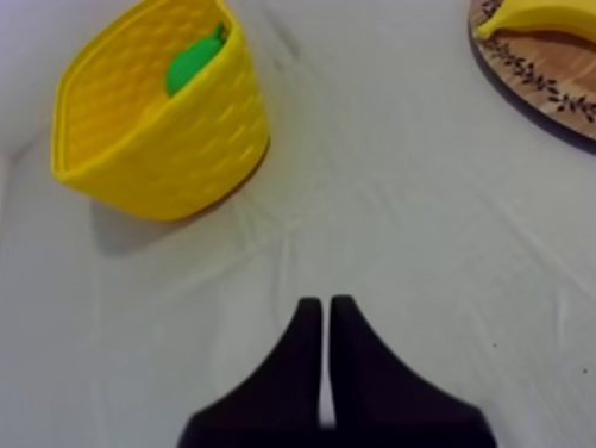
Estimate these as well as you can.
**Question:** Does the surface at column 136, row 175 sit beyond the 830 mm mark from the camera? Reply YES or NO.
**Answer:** NO.

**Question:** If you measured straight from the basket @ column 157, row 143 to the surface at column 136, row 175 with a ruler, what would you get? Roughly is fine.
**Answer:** 38 mm.

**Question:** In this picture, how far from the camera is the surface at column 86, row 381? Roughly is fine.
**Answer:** 390 mm.

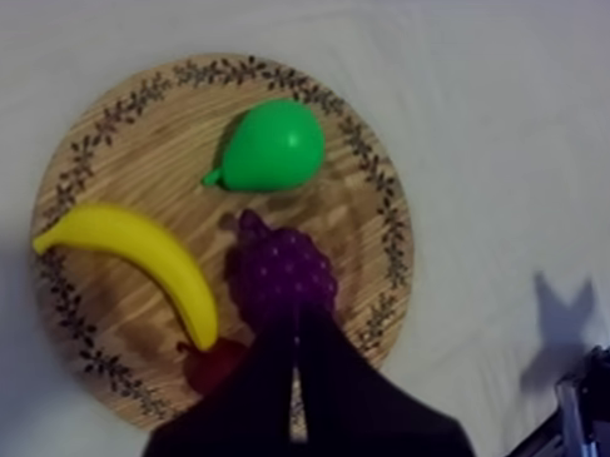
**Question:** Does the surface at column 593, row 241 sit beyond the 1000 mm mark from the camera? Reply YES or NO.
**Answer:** NO.

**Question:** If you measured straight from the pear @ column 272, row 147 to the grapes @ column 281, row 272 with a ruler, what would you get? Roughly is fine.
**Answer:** 95 mm.

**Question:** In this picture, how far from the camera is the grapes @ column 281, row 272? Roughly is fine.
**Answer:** 359 mm.

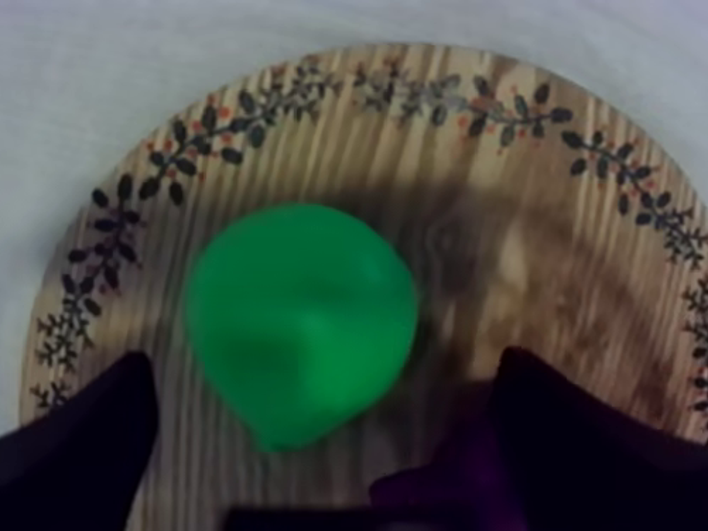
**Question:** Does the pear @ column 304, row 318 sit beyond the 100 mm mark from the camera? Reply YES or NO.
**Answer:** YES.

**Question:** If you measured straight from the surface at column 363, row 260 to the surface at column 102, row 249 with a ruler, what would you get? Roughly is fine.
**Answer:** 106 mm.

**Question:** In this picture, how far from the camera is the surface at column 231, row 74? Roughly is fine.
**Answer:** 201 mm.

